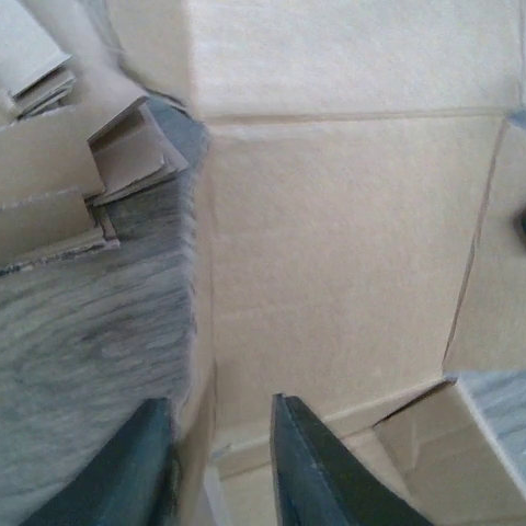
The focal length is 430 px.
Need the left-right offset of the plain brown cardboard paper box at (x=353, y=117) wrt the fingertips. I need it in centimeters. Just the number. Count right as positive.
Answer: 3.2
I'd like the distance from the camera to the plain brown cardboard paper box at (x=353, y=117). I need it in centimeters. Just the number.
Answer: 10.3
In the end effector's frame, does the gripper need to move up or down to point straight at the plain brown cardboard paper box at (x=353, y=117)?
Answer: up
